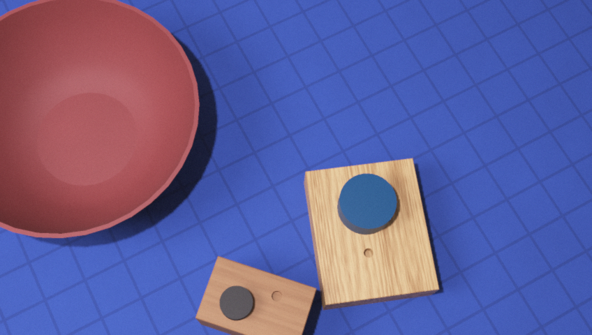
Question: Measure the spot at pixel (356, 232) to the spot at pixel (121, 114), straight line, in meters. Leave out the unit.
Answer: 0.21

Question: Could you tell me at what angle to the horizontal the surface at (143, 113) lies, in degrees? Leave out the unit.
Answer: 14

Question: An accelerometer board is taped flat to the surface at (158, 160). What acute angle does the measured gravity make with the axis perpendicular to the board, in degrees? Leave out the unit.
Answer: 43

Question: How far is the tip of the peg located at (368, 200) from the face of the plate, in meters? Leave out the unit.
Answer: 0.02

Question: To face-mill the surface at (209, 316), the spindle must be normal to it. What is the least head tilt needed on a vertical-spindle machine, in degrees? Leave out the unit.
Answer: 0

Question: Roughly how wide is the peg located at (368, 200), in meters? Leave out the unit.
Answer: 0.04

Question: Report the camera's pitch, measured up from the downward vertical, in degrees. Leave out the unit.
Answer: 19

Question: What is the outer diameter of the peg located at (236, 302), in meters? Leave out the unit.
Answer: 0.02

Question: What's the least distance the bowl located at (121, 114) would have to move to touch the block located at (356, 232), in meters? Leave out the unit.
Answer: 0.09

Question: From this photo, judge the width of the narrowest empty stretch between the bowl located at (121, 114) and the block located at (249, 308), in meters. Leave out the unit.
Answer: 0.06

